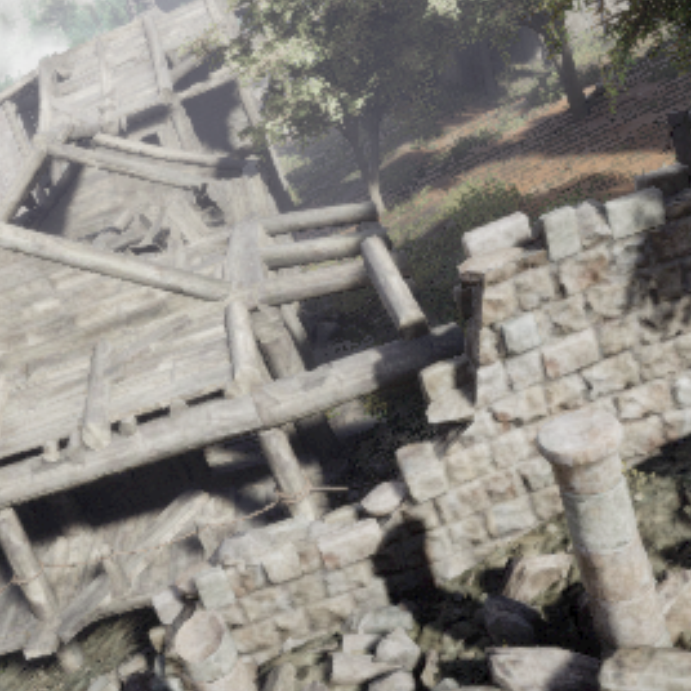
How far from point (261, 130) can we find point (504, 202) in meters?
7.28

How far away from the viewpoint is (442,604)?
32.1 feet

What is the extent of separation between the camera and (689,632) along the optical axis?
7.80 m

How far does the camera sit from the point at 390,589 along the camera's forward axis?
9976mm

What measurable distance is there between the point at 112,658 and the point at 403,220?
1493cm

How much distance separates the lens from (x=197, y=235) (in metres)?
18.1

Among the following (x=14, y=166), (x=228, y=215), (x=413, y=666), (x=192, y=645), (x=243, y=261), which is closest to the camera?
(x=192, y=645)

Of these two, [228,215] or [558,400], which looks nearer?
[558,400]

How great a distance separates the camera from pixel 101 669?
1174cm

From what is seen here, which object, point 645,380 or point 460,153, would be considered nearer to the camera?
point 645,380

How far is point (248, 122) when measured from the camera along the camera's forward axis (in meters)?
31.7

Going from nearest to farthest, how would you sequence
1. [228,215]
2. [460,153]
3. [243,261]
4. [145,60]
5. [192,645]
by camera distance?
[192,645] < [243,261] < [228,215] < [460,153] < [145,60]

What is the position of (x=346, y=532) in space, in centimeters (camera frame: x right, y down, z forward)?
(-4, 217, 964)

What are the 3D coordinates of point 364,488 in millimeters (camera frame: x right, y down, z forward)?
(206, 2156, 12570)

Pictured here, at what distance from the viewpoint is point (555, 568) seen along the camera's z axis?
364 inches

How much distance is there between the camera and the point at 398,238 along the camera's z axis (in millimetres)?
21800

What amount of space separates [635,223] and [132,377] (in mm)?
7011

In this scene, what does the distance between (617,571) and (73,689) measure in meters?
8.32

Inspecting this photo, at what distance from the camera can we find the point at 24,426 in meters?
11.8

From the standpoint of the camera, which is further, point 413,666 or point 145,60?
point 145,60

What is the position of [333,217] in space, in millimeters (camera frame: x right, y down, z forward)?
(-371, -2624, 17501)

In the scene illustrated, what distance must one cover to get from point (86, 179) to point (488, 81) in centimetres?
1675

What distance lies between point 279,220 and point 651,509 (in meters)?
10.2
